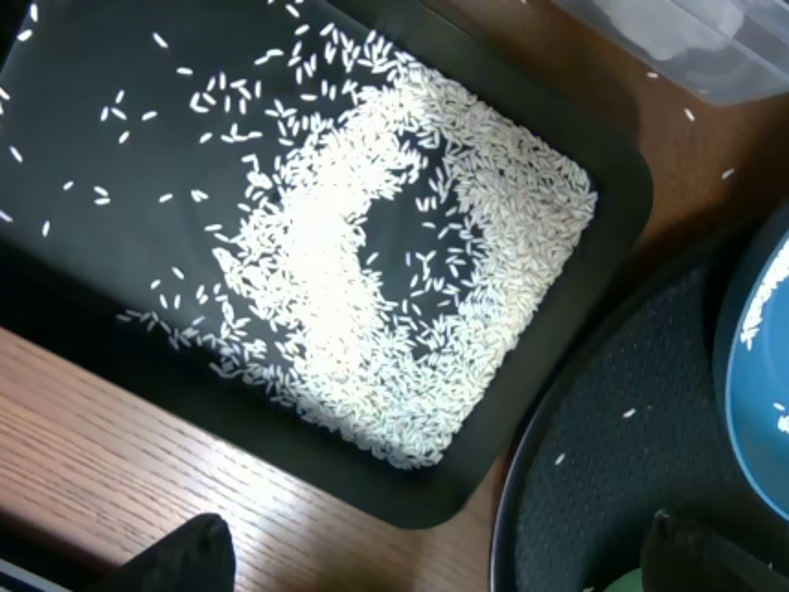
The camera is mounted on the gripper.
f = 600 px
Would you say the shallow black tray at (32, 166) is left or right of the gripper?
Left

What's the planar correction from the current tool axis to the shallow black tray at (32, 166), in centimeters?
Left: 17.7 cm / up: 2.5 cm

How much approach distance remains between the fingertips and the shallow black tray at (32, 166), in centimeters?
Around 19.0 cm

